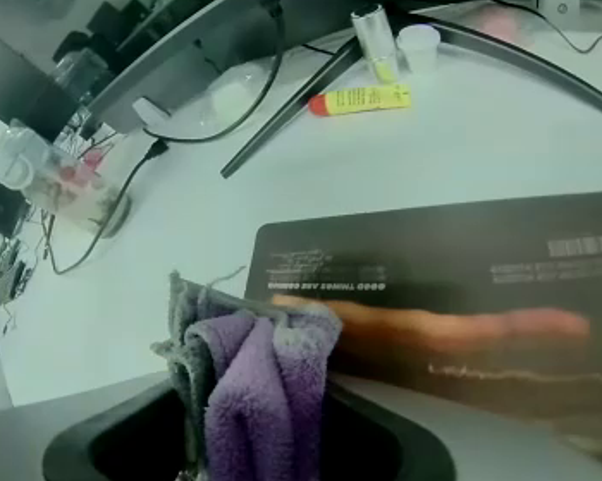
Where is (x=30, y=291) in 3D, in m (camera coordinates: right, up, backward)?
(-0.606, -0.120, -0.388)

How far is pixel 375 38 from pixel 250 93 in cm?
13.2

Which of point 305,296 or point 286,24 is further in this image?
point 286,24

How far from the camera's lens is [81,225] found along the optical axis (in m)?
0.254

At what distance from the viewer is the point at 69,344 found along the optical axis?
237 millimetres

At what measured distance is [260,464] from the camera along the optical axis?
68mm

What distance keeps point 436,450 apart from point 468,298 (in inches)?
3.31

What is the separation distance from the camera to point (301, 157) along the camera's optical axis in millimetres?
204

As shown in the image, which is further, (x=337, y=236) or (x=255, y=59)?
(x=255, y=59)

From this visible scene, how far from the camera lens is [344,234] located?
157 mm

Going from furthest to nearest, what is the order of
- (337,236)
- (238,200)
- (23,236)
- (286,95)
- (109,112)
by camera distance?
(23,236) > (109,112) > (286,95) > (238,200) > (337,236)

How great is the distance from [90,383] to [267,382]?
0.851 ft

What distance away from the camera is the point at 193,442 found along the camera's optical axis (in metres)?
0.079

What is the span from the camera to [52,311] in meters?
0.294

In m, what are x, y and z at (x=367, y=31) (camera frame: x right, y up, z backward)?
(0.054, 0.150, -0.162)

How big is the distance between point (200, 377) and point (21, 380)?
54.1cm

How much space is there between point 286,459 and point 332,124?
0.708 feet

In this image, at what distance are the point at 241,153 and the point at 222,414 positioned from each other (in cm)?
20.8

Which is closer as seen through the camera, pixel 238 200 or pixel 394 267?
pixel 394 267

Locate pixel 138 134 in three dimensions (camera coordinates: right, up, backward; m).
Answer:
(-0.304, 0.208, -0.413)

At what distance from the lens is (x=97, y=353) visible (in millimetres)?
208

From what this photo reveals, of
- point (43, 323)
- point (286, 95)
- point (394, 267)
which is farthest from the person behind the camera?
point (43, 323)

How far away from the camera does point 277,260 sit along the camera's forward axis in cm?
16.8
